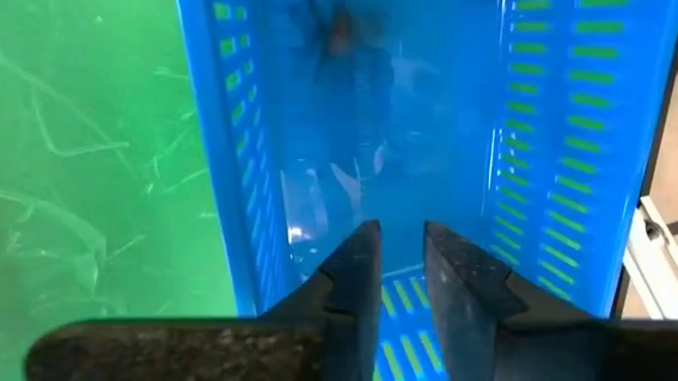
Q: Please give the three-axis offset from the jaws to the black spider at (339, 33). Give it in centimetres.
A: Left: 2.0cm, up: 5.4cm, forward: 3.6cm.
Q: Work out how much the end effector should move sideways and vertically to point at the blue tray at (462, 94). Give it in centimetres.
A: Right: 2.5cm, up: 3.2cm.
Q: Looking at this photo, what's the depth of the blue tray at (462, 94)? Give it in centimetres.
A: Approx. 14.6cm.
